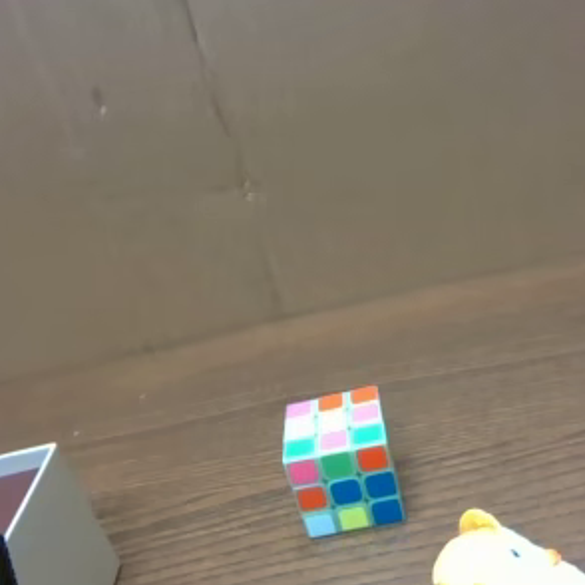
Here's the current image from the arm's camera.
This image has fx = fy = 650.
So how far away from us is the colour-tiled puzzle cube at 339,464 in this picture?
34.0 centimeters

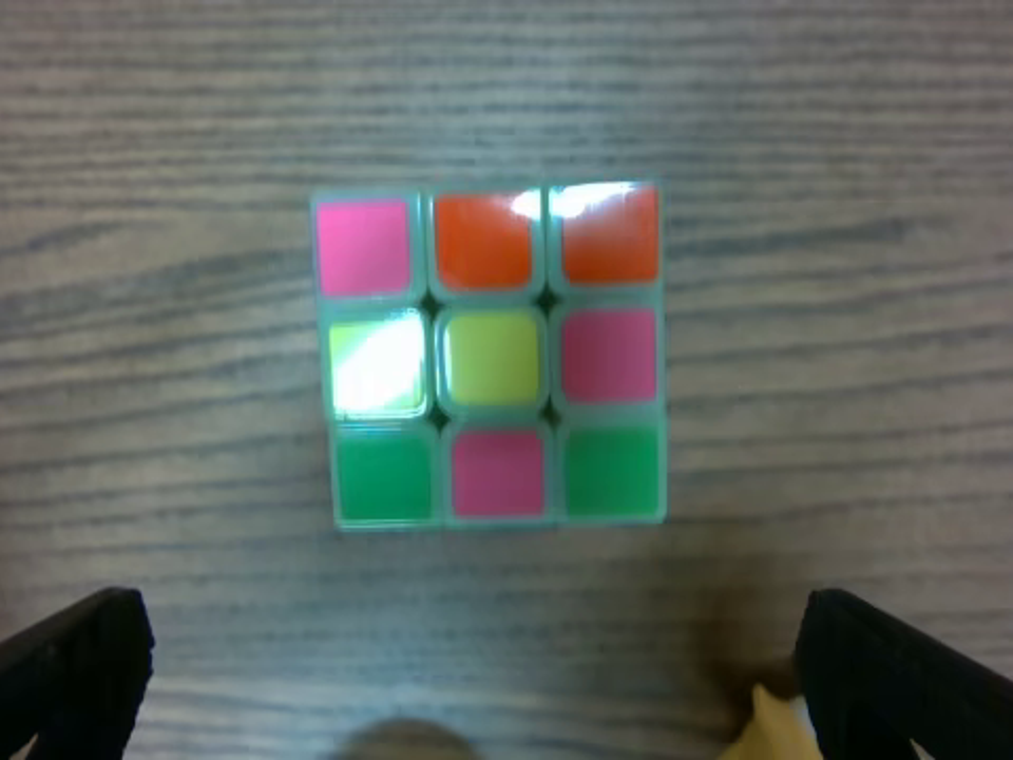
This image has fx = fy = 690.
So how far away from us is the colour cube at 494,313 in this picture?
10.8 centimeters

